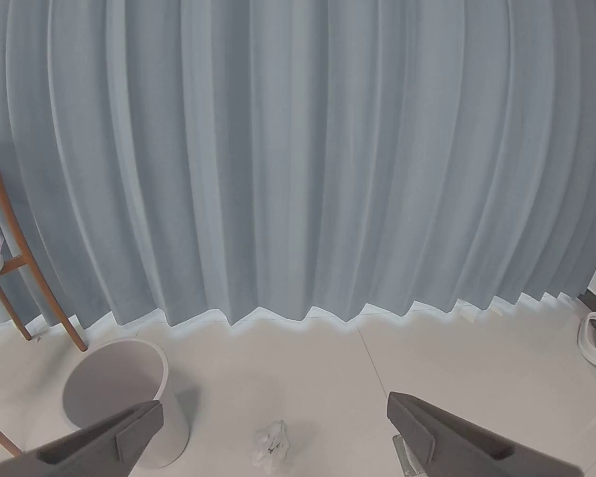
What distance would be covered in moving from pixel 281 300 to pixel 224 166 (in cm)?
44.2

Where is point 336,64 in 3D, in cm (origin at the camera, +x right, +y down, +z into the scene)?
(9.2, -40.3, 52.0)

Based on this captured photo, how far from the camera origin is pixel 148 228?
1.931 ft

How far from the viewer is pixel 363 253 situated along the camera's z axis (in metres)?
0.688

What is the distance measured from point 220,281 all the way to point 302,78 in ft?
1.876

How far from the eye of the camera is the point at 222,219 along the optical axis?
612mm

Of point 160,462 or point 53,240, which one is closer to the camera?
point 160,462

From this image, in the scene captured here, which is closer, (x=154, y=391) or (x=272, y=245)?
(x=154, y=391)

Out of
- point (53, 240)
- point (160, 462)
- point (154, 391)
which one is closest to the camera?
point (160, 462)

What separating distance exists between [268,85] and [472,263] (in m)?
0.784

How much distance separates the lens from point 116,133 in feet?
1.809

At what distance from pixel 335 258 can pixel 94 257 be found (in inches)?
28.61

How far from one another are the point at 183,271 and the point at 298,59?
642mm

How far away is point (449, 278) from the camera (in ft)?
2.491

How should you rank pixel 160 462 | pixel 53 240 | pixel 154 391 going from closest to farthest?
pixel 160 462 < pixel 154 391 < pixel 53 240

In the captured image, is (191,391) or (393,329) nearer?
(191,391)

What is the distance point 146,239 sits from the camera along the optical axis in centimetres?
59.9

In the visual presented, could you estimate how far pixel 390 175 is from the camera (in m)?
0.636

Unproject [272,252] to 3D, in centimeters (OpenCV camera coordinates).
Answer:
(-7.3, 4.1, 71.2)

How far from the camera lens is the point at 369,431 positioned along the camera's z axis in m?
0.460

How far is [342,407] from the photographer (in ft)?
1.727

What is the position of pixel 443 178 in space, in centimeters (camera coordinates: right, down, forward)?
(38.7, -17.0, 61.1)

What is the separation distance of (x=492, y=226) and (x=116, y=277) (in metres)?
1.201
